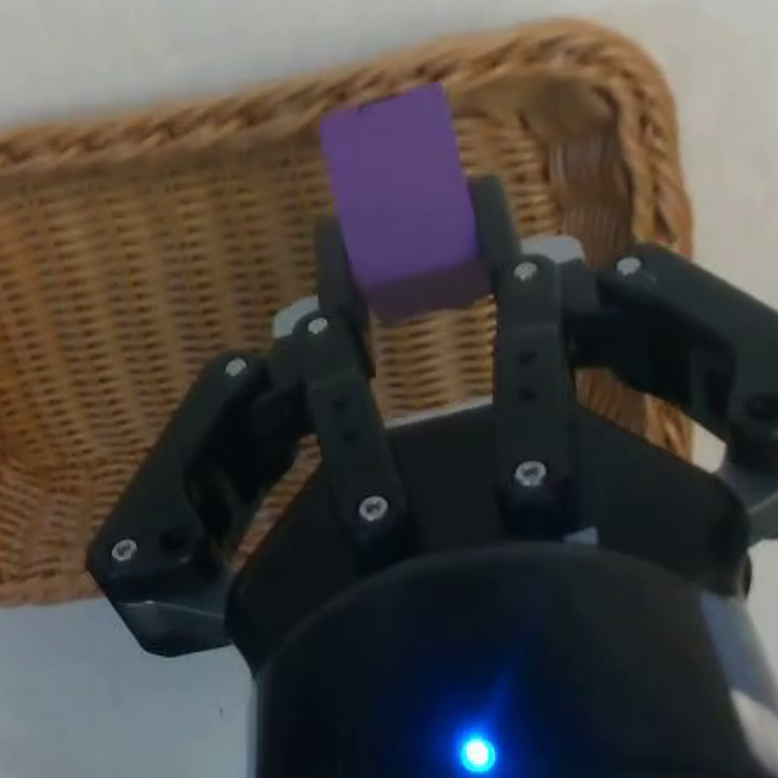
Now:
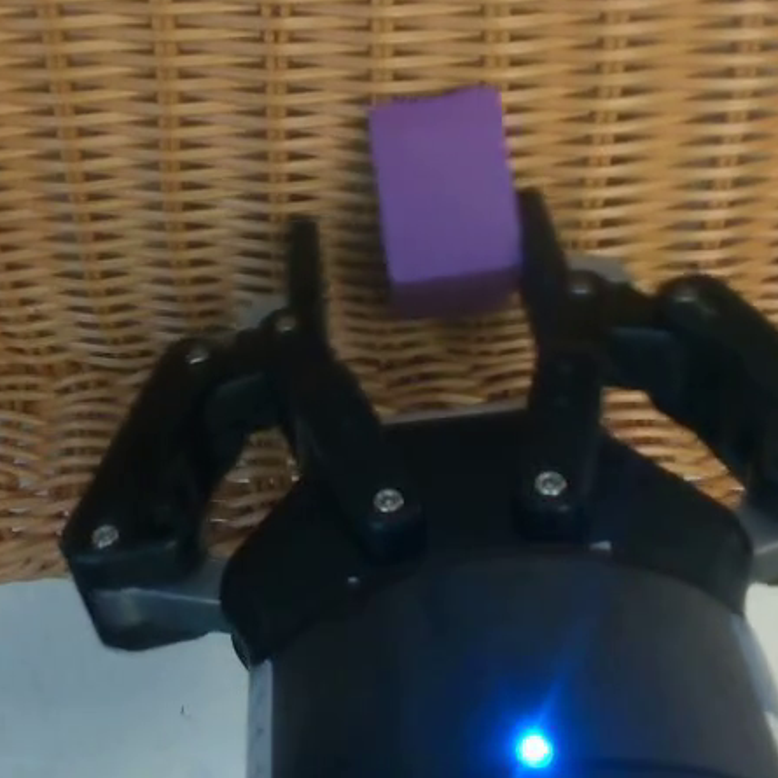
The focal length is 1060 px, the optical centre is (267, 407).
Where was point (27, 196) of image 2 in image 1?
[57, 360]
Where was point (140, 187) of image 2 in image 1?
[122, 348]
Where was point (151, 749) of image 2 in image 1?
[205, 743]
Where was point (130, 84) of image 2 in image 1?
[105, 290]
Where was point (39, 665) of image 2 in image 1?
[115, 678]
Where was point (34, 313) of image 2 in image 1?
[70, 430]
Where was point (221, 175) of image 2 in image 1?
[169, 336]
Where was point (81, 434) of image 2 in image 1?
[105, 505]
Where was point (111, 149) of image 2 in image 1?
[100, 328]
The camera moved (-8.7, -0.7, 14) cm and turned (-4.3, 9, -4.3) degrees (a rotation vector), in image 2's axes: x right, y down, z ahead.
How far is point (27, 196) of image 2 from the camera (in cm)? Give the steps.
Match in image 1: (57, 360)
Lens distortion: small
Without the rotation = (57, 360) rotated by (4.3, -9, 4.3) degrees = (-118, 253)
Disparity in x = -118 - 27 = -145 px
Pixels from centre = -118 - 267 = -385 px
Depth = (focal length * move right - pixels from centre * move ahead) / disparity = (1060 * (-8.7) - (-385) * 14) / (-145) = (-9222 - (-5390)) / (-145) = -3832 / (-145) = 26.4 cm
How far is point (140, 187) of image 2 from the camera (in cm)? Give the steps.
Match in image 1: (122, 348)
Lens distortion: small
Without the rotation = (122, 348) rotated by (4.3, -9, 4.3) degrees = (-46, 247)
Disparity in x = -46 - 140 = -186 px
Pixels from centre = -46 - 267 = -313 px
Depth = (focal length * move right - pixels from centre * move ahead) / disparity = (1060 * (-8.7) - (-313) * 14) / (-186) = (-9222 - (-4382)) / (-186) = -4840 / (-186) = 26.0 cm
